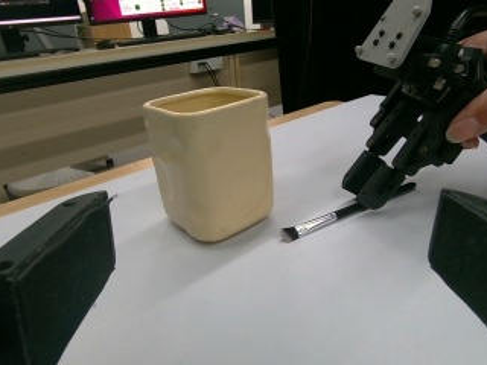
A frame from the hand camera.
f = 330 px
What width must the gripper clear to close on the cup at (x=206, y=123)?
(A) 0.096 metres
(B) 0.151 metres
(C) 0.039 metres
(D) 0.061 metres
A
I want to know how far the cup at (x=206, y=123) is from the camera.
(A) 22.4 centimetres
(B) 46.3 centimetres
A
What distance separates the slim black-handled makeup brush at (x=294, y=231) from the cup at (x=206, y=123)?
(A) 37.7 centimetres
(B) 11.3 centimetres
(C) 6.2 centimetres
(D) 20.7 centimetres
B
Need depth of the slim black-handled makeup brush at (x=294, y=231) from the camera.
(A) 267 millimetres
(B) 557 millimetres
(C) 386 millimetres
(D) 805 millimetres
A
